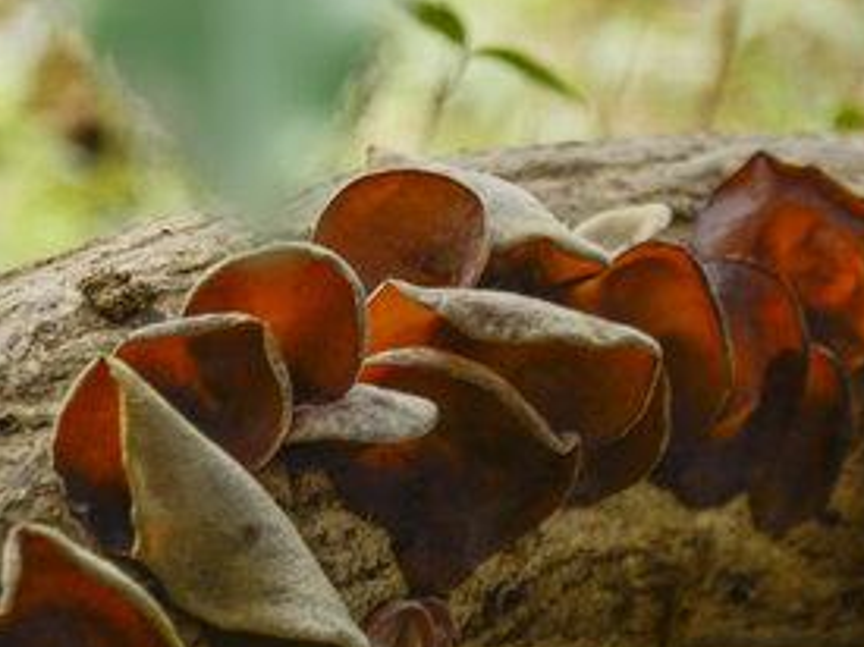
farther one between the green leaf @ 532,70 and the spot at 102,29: green leaf @ 532,70
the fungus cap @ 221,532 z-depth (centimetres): 36
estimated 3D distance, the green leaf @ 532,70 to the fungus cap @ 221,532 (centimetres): 23
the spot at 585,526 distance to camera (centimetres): 42
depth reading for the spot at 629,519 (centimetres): 43
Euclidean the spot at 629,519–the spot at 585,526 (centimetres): 1
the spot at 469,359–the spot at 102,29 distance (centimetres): 14
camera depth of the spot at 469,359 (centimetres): 39
